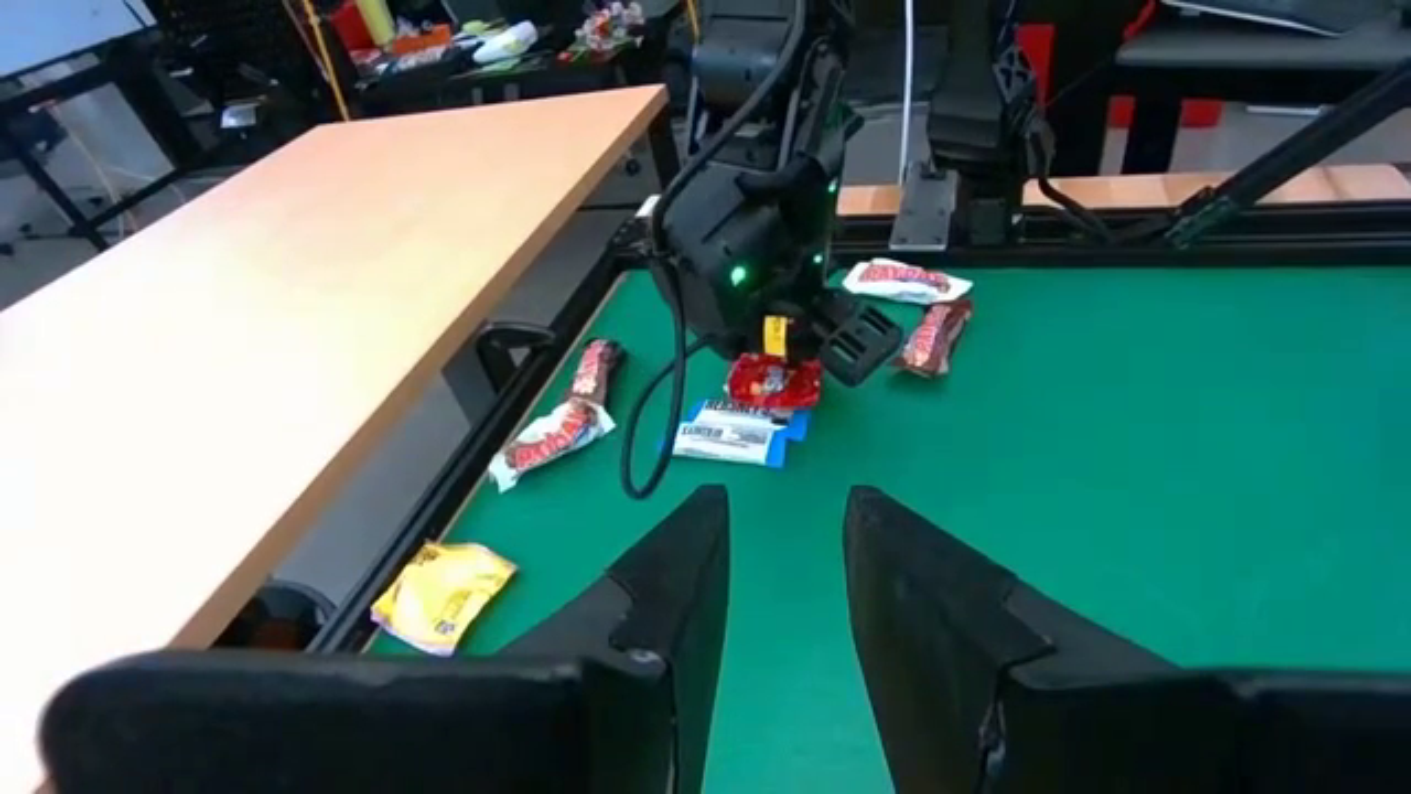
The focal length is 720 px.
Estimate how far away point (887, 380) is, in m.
0.541
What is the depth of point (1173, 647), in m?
0.349
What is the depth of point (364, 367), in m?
0.673
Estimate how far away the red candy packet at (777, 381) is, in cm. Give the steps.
Real size ≈ 6.9 cm
Endpoints: (729, 376), (819, 387)
Apparent size = √((819 - 729)² + (387 - 376)²) = 91 px
Depth = focal length × real size / apparent size = 720 × 6.9 / 91 = 54.6 cm
